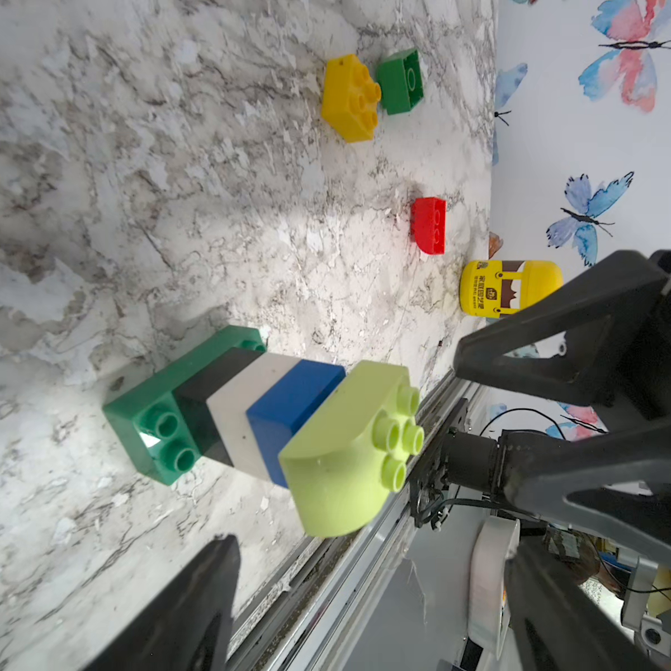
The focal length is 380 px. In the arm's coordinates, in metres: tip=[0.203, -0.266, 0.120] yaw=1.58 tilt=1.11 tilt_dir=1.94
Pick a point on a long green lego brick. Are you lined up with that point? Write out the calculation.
Long green lego brick: at (348, 453)
Where the gripper would land if lowered vertically: (161, 477)
Offset right in the picture ≈ 0.003 m
Offset up in the picture ≈ 0.023 m
Picture right, in the arm's axes = (cos(yaw), sin(yaw)) = (cos(1.58), sin(1.58)) = (-0.009, 1.000)
Picture up, in the arm's axes = (-sin(yaw), cos(yaw)) = (-1.000, -0.009)
Move = offset right × picture right + offset up × picture up = 0.003 × (-0.009, 1.000) + 0.023 × (-1.000, -0.009) = (-0.023, 0.003) m
Goal = tip + move = (0.203, -0.266) + (-0.023, 0.003) = (0.180, -0.263) m
Distance to move = √((-0.023)² + 0.003²) = 0.023 m
Lined up (within 0.02 m)? 0.023 ≥ 0.02, so no
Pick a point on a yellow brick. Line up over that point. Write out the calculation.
Yellow brick: at (351, 91)
Where the gripper would land if lowered vertically: (161, 477)
Offset right in the picture ≈ 0.126 m
Offset up in the picture ≈ 0.167 m
Picture right, in the arm's axes = (cos(yaw), sin(yaw)) = (cos(1.58), sin(1.58)) = (-0.009, 1.000)
Picture up, in the arm's axes = (-sin(yaw), cos(yaw)) = (-1.000, -0.009)
Move = offset right × picture right + offset up × picture up = 0.126 × (-0.009, 1.000) + 0.167 × (-1.000, -0.009) = (-0.168, 0.124) m
Goal = tip + move = (0.203, -0.266) + (-0.168, 0.124) = (0.035, -0.142) m
Distance to move = √((-0.168)² + 0.124²) = 0.209 m
Lined up before the move (within 0.02 m)? 0.209 ≥ 0.02, so no
